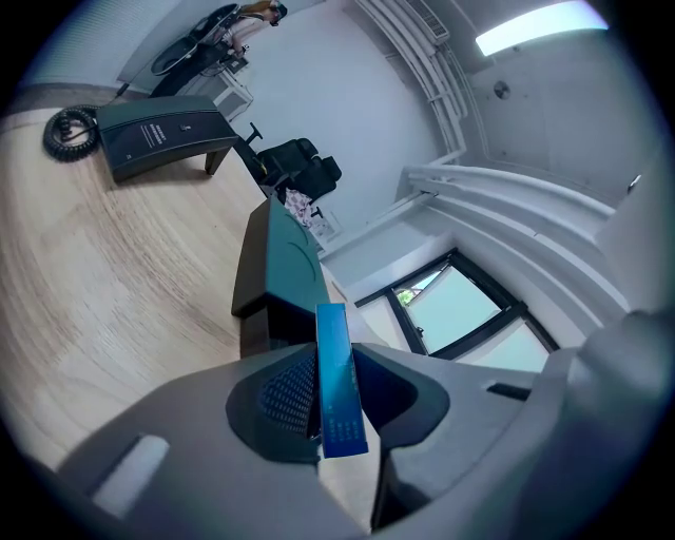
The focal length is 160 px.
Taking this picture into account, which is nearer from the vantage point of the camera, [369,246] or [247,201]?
[247,201]

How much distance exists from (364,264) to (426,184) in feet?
4.40

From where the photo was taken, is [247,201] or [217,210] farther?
[247,201]

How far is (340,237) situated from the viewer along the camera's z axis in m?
2.29

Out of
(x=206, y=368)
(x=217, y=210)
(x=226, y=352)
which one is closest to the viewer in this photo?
(x=206, y=368)

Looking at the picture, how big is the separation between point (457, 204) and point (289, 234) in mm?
1938

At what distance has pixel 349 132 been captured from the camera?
1778 millimetres

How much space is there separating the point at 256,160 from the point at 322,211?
119.8 centimetres

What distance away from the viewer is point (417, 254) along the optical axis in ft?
5.15

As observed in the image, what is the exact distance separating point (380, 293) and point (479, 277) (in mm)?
1033

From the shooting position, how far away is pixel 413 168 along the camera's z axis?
6.039ft

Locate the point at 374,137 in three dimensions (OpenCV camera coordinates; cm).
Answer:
(54.4, -183.7, 184.1)

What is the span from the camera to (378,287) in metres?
1.75

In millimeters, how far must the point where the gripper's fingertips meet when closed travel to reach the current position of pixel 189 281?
183

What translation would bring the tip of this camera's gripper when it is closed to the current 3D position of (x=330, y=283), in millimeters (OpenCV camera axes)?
(-29, 5, 482)

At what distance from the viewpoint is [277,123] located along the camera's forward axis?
160.4cm

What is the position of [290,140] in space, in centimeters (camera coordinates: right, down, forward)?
(-57.7, -160.7, 165.5)

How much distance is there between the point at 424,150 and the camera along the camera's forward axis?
1.95 metres

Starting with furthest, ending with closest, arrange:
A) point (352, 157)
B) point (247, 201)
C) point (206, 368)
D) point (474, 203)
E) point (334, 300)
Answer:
1. point (352, 157)
2. point (474, 203)
3. point (334, 300)
4. point (247, 201)
5. point (206, 368)

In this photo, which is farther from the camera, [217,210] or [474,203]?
[474,203]

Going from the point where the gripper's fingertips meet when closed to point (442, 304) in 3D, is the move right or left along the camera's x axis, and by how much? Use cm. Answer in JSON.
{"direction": "right", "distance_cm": 113.2}

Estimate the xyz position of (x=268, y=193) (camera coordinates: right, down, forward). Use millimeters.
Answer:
(-830, -911, 1760)

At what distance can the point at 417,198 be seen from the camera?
73.38 inches

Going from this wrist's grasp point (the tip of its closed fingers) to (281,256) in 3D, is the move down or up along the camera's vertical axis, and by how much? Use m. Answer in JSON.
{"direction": "up", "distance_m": 0.069}

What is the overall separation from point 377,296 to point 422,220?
1.14 m

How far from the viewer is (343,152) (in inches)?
75.83

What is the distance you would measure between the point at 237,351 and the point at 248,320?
0.130ft
